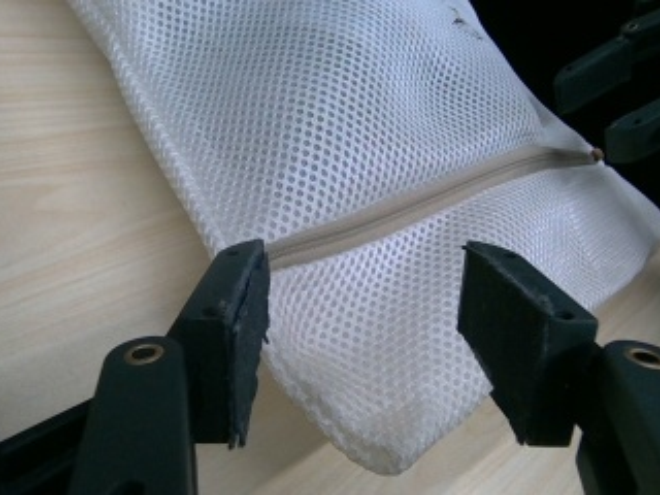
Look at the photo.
### Please compute the straight-line distance between the spot at pixel (279, 155) and the spot at pixel (487, 417). Give it in inches. A rough figure will do. Format: JSON
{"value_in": 6}

### Which is the more faraway one, the zipper located at (423, 203) or the spot at pixel (188, 203)? Format: JSON
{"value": "zipper located at (423, 203)"}

### What is the depth value of the spot at pixel (279, 155) in inches? A rough figure will do. Format: JSON
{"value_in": 7}

### Guess how far the spot at pixel (485, 52) is from the lens. Give it in inches. A rough figure will do. Format: JSON
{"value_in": 10}

### When you look at this photo, can you tell me which of the two, the spot at pixel (405, 79) or the spot at pixel (364, 287), is positioned farther away from the camera that took it? Format: JSON
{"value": "spot at pixel (405, 79)"}

